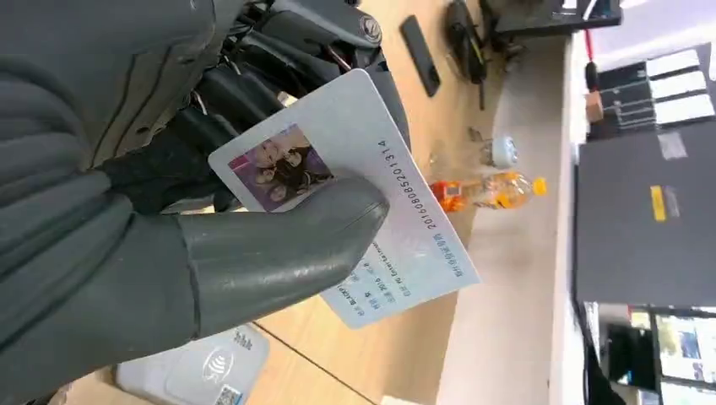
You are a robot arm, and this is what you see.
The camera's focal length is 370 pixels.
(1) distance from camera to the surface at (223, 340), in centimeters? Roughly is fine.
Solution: 33 centimeters or so.
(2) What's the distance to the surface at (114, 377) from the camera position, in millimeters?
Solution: It's roughly 278 millimeters from the lens.
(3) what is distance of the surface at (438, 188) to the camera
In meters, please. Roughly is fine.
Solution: Depth: 0.74 meters.
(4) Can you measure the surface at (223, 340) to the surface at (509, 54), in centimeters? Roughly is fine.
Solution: It's about 131 centimeters.
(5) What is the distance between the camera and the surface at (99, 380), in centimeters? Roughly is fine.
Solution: Close to 27 centimeters.
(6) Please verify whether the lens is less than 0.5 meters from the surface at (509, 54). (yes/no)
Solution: No
